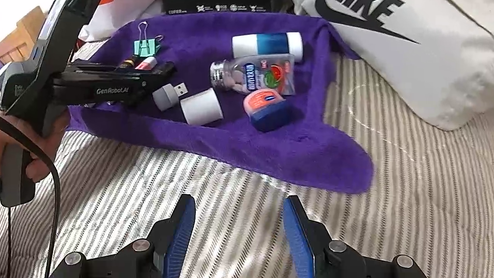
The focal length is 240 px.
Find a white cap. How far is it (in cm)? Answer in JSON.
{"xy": [201, 109], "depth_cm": 19.9}
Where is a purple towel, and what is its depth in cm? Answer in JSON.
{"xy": [307, 152], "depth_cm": 14.9}
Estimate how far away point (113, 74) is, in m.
0.17
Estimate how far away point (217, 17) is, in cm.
30.1
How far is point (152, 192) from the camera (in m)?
0.19
